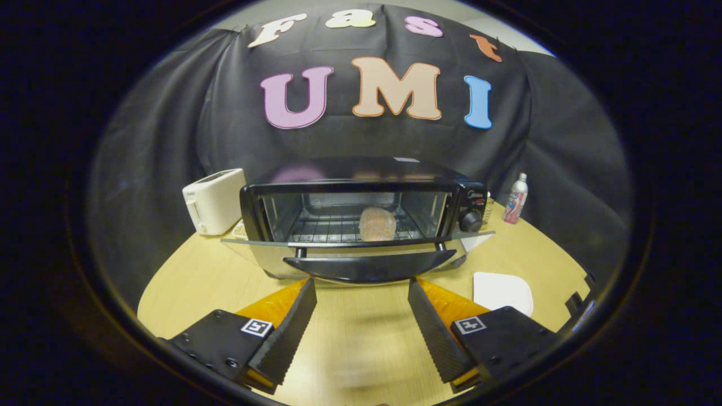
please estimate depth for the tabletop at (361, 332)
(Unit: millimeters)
198 mm.
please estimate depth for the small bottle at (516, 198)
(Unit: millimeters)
473 mm.
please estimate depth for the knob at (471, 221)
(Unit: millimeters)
235 mm.
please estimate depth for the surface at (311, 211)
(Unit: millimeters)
421 mm.
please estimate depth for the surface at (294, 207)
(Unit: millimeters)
349 mm.
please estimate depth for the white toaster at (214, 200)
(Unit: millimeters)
367 mm.
